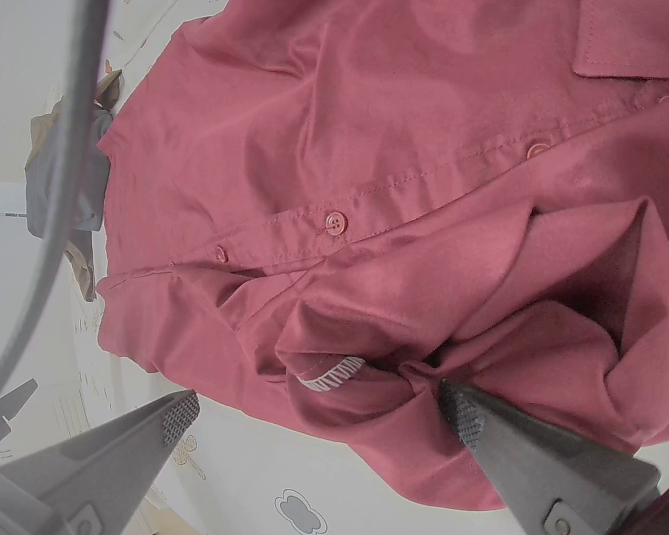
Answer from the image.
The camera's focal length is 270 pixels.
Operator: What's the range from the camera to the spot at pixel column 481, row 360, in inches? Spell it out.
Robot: three inches
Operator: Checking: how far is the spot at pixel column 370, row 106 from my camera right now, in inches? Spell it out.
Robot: four inches
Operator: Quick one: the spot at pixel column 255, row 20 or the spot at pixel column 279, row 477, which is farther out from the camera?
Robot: the spot at pixel column 279, row 477
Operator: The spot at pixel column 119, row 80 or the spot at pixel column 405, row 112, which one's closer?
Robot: the spot at pixel column 405, row 112
